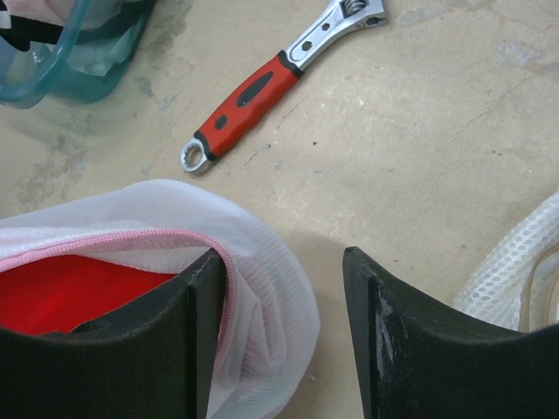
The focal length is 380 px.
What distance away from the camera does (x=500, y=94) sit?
0.246 metres

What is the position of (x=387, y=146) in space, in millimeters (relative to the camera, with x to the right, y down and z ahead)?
(79, -46, 275)

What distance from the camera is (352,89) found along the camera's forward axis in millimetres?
295

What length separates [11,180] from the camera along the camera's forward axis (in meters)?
0.500

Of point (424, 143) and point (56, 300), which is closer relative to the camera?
point (56, 300)

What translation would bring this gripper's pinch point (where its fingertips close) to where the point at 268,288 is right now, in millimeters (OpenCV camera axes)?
(-7, 16, 11)

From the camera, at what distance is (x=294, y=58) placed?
0.312m

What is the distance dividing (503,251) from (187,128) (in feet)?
0.942

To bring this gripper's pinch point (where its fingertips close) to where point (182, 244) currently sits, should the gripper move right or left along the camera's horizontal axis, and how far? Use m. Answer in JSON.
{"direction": "left", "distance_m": 0.038}

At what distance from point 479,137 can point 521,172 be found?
0.113 feet

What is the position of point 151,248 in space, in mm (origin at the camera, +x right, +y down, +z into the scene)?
(-47, 14, 141)

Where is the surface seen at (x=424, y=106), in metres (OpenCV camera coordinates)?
(0.103, -0.074, 0.268)

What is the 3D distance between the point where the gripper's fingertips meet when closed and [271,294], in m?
0.023

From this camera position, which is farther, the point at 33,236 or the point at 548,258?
the point at 548,258

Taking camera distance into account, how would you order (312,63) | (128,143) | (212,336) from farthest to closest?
(128,143), (312,63), (212,336)

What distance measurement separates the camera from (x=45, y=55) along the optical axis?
44.7 centimetres

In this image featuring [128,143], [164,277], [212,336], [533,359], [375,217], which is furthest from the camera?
[128,143]

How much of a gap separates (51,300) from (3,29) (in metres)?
0.378

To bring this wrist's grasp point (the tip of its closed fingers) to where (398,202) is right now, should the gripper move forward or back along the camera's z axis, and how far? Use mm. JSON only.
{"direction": "forward", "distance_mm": 115}

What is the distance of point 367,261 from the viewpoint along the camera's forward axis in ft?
0.409

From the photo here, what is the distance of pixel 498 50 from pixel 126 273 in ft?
0.873

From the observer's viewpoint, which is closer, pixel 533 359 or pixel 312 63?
pixel 533 359

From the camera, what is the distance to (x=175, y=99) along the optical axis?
0.383 metres

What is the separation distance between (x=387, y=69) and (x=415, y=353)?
0.860 feet

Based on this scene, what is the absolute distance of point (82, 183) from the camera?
0.431m

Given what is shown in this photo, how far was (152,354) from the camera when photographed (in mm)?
69

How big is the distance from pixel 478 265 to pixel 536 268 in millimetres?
39
